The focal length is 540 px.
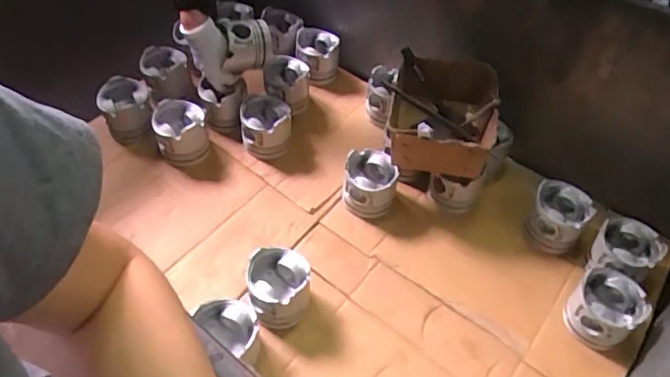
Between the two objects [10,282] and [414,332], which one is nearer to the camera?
[10,282]

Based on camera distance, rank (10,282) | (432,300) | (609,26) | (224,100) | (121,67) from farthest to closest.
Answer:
(121,67)
(224,100)
(432,300)
(609,26)
(10,282)

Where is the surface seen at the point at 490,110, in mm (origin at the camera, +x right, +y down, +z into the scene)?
(257, -129, 880)

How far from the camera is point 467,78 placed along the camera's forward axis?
96.1 centimetres

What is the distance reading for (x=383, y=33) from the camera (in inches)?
43.42

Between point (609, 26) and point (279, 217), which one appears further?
point (279, 217)

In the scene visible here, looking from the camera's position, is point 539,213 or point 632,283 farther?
point 539,213

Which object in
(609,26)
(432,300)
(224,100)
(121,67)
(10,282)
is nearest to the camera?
(10,282)

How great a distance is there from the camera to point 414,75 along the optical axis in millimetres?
954

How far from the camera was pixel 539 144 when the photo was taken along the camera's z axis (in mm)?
997

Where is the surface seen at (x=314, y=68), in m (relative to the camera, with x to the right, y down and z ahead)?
(-0.042, -0.254, 1.126)

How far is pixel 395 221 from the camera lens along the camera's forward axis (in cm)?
94.2

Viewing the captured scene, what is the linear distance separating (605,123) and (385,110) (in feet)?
1.28

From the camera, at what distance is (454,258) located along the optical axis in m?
0.90

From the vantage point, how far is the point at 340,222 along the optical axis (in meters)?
0.94

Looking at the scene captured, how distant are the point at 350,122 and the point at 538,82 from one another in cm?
38.4

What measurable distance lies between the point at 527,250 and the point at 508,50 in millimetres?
359

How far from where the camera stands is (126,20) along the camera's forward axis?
3.471 feet

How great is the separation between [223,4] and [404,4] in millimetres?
456

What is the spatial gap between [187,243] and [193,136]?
0.19 meters

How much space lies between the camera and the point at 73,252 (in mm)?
280

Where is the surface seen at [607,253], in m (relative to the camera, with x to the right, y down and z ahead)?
(0.415, 0.099, 0.819)

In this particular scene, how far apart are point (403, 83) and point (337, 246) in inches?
12.70
